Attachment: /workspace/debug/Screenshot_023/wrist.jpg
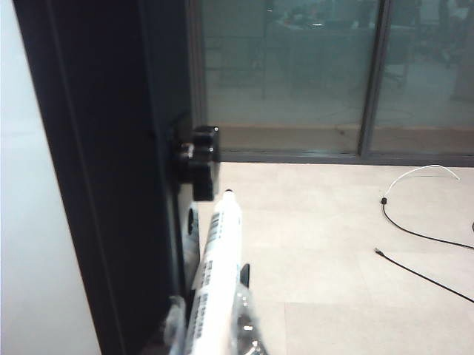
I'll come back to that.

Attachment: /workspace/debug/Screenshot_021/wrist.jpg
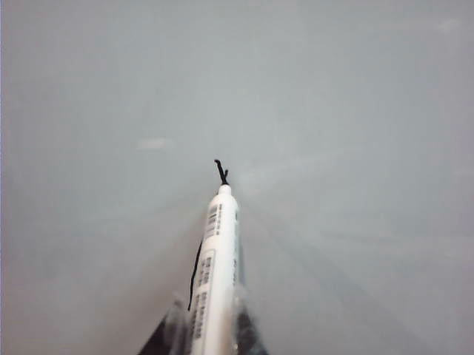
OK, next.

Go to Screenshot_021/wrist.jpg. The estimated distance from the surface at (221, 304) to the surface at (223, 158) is 10cm.
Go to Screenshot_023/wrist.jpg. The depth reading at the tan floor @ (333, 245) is 147cm.
